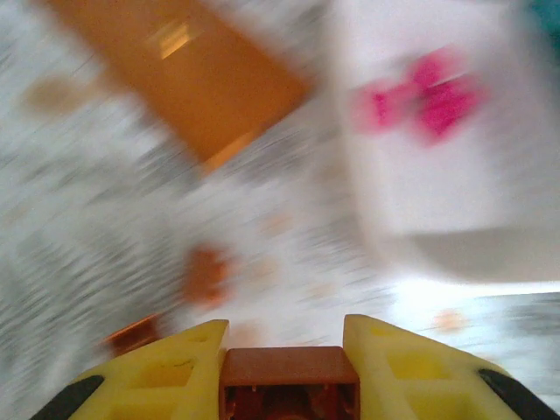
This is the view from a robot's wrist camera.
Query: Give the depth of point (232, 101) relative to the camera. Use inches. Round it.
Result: 10 in
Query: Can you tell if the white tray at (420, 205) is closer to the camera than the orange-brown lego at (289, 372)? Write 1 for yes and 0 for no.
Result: 0
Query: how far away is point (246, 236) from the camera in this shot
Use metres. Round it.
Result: 0.23 m
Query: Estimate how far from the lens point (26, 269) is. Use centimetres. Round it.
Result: 20 cm
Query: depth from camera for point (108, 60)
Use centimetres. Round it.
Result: 25 cm
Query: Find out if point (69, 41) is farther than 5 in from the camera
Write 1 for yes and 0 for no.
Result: 1
